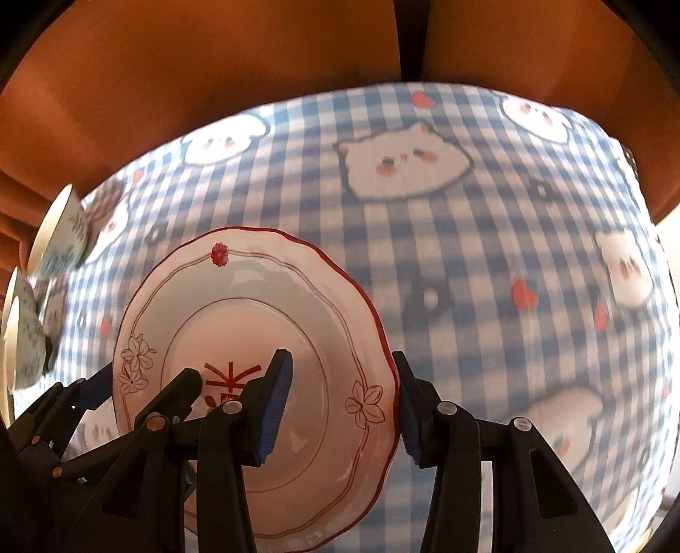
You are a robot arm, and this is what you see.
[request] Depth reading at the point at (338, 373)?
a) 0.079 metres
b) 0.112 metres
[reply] b)
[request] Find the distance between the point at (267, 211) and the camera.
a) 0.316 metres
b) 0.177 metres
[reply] b)
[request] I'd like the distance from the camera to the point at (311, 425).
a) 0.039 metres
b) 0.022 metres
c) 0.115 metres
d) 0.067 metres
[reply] c)
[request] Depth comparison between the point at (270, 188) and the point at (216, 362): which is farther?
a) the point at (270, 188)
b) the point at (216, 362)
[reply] a)
